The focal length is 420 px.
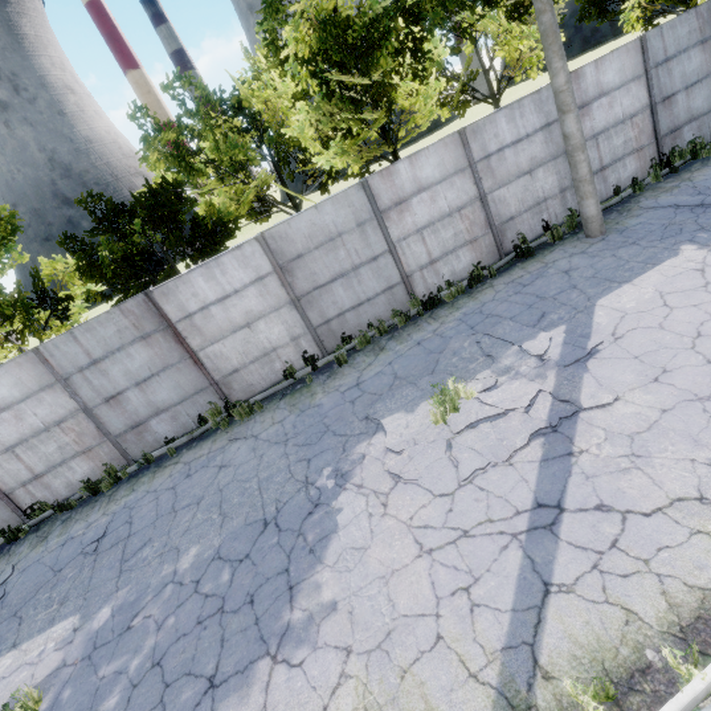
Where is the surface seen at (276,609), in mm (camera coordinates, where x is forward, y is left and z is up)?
(5782, 1027, -3301)

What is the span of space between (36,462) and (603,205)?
652 inches

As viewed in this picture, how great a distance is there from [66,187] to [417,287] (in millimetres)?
71356

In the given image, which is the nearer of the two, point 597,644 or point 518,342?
point 597,644

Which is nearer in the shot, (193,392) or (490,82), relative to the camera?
(193,392)

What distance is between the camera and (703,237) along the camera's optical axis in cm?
841

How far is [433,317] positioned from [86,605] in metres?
9.05

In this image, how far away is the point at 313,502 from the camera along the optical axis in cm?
716

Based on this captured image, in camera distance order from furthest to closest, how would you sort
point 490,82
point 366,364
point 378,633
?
1. point 490,82
2. point 366,364
3. point 378,633

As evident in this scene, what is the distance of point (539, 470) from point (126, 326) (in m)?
9.44

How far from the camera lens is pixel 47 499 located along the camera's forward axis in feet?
37.2

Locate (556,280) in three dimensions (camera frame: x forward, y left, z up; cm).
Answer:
(965, -469, 178)

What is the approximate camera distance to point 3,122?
59384 mm

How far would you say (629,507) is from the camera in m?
4.75

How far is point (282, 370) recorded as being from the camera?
38.0ft

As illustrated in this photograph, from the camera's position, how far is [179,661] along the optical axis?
581 centimetres

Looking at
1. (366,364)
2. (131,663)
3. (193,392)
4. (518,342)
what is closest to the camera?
(131,663)

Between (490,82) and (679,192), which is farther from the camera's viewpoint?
(490,82)

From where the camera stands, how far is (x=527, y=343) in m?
8.05

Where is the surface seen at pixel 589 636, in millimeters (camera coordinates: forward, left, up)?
(3991, -2154, -2555)

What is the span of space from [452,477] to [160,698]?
455cm

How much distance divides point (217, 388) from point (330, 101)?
782 centimetres

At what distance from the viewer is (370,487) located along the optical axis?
6.84 meters
